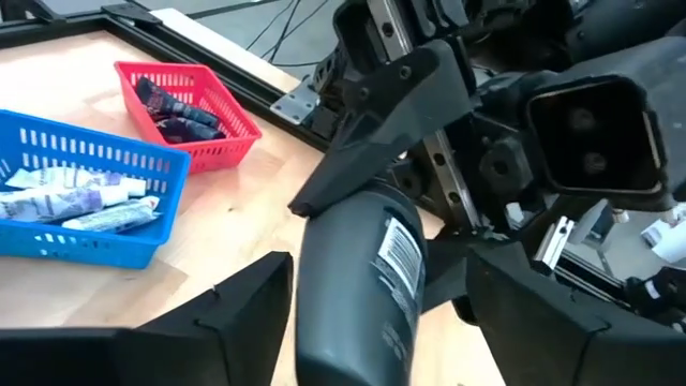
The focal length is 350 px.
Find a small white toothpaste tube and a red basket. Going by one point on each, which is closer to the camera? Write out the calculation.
Small white toothpaste tube: pixel (62, 177), depth: about 30.4 cm
Red basket: pixel (189, 80), depth: about 44.9 cm
Compare the depths: 30.4 < 44.9
Answer: small white toothpaste tube
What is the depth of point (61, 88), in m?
0.401
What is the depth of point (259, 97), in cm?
54.7
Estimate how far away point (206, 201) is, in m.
0.377
